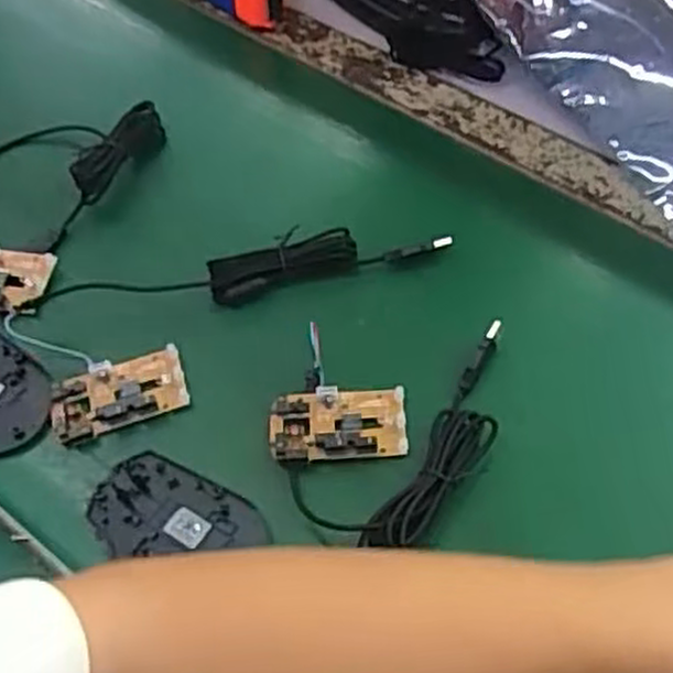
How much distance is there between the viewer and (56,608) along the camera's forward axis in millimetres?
302

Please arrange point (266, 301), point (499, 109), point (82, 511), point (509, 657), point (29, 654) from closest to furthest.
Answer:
point (29, 654)
point (509, 657)
point (82, 511)
point (266, 301)
point (499, 109)

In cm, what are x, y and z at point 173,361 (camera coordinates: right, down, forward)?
(-10.0, 1.5, 54.7)

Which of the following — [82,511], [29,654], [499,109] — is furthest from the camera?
[499,109]

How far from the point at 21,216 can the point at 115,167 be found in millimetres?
74

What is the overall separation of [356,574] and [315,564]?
16mm

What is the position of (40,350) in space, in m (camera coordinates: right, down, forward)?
(-0.184, 0.008, 0.560)

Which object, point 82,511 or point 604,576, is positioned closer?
point 604,576

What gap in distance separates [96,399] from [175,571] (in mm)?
229

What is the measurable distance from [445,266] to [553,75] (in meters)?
0.21

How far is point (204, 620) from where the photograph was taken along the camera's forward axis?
0.32 metres

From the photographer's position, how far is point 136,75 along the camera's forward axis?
0.75 meters

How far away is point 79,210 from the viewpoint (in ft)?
2.09

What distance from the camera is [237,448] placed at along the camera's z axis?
0.51 metres

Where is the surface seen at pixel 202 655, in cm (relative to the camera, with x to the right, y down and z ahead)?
(-4.6, 11.3, 31.1)

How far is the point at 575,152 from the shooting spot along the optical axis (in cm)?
63.8

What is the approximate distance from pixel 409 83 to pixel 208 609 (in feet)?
1.66

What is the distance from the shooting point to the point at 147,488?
50.0 centimetres

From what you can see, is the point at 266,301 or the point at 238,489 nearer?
the point at 238,489

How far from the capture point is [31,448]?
524mm

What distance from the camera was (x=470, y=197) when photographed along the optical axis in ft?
1.98

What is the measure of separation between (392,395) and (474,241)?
135 millimetres

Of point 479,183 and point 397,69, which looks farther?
point 397,69
